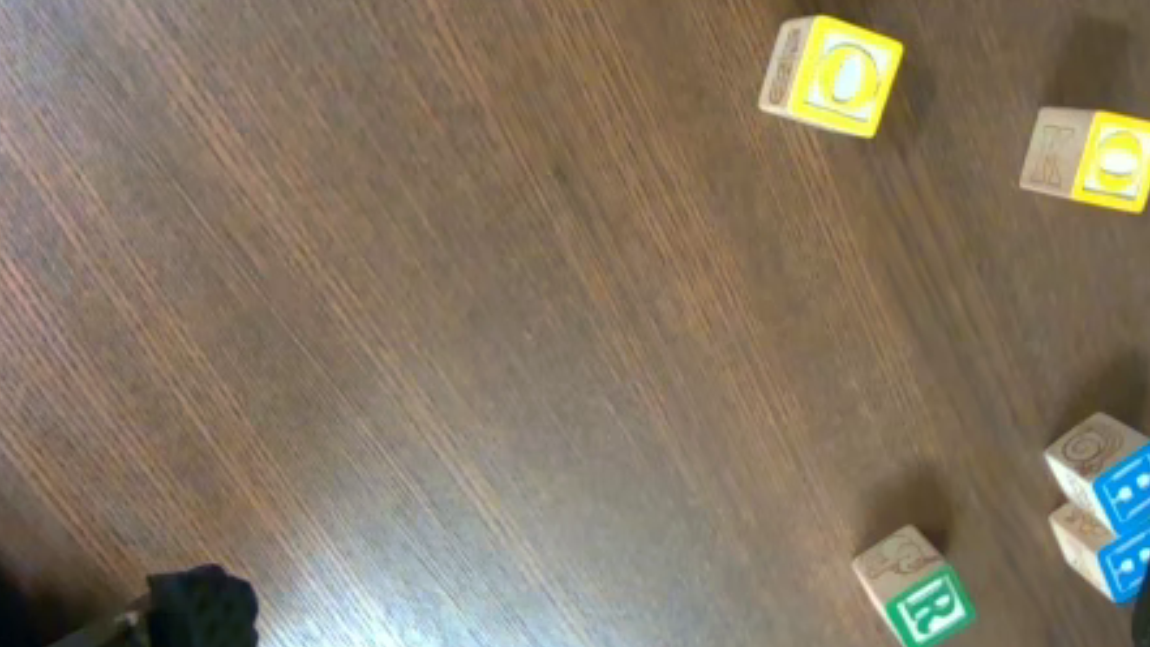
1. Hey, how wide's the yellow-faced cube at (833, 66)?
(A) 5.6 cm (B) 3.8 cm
B
